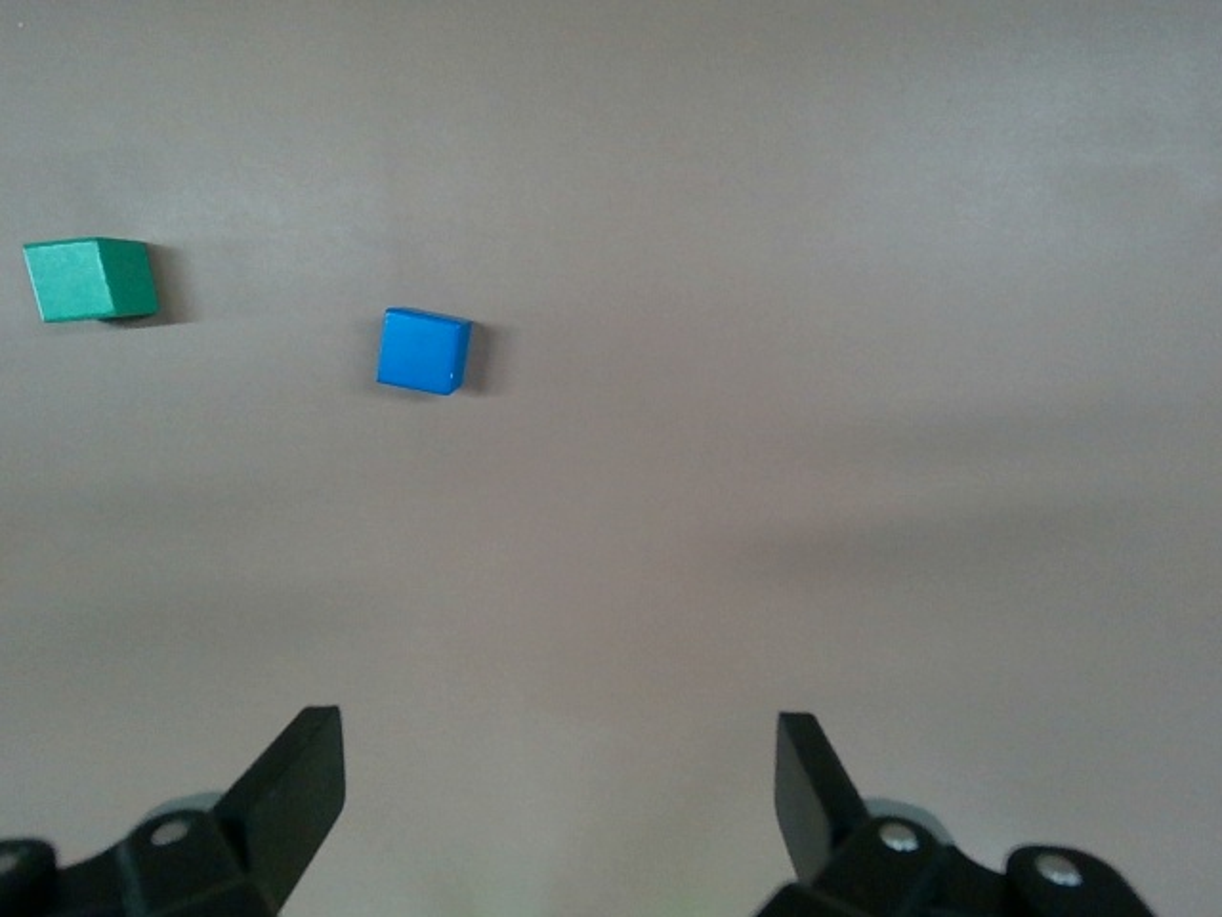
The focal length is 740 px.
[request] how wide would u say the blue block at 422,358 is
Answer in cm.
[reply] 5.4
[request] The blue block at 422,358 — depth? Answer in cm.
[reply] 48.2
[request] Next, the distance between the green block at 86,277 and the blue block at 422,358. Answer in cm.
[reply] 21.8
